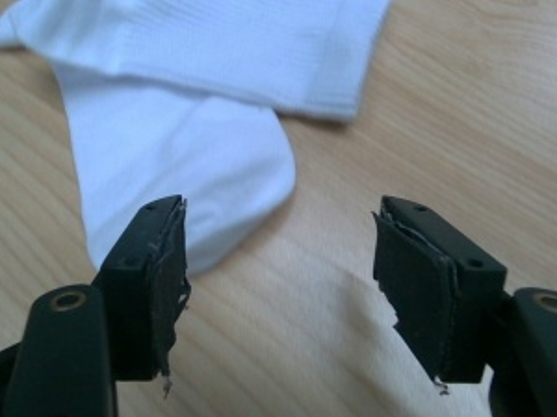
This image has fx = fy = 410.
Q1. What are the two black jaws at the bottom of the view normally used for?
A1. Grasping and holding objects.

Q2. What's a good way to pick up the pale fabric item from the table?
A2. Pinch a raised fold gently.

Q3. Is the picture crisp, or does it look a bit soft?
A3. It looks a bit soft, with fine details slightly blurred.

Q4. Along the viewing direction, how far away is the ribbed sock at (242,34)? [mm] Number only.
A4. 178

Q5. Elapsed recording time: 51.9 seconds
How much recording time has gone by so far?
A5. The elapsed recording time is 51.9 seconds.

